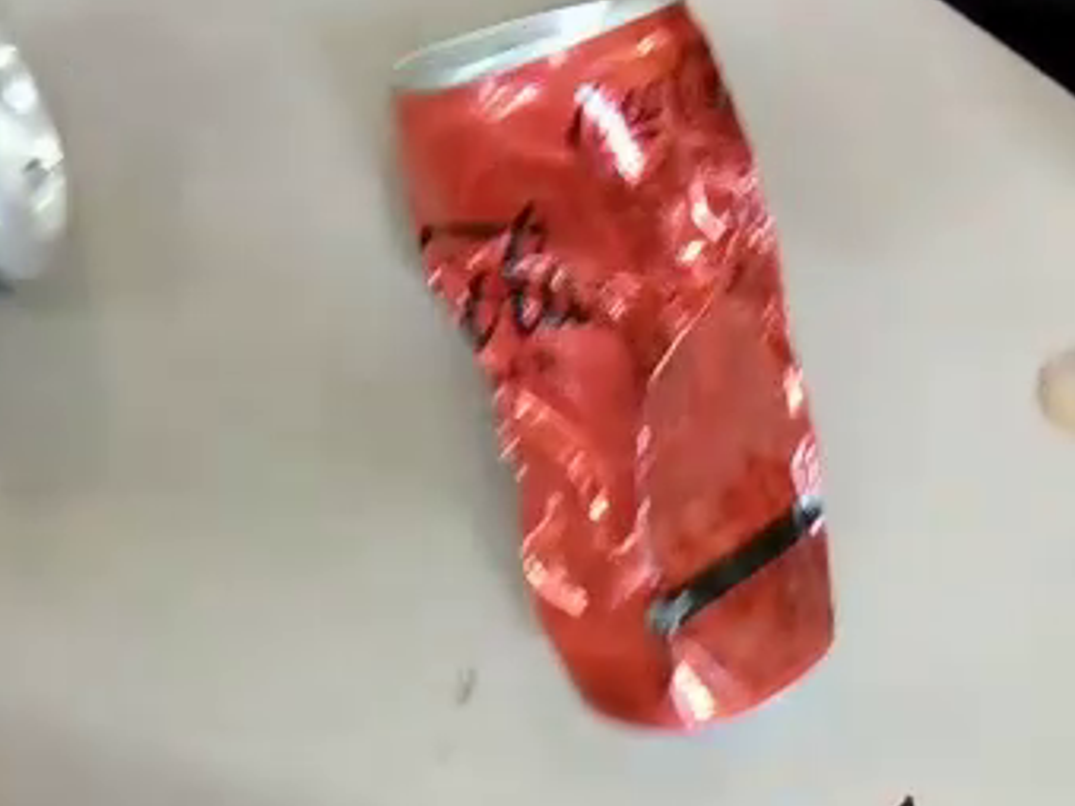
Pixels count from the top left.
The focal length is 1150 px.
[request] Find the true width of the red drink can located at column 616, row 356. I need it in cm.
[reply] 5.2 cm
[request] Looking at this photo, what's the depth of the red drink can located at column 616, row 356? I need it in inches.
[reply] 7.1 in
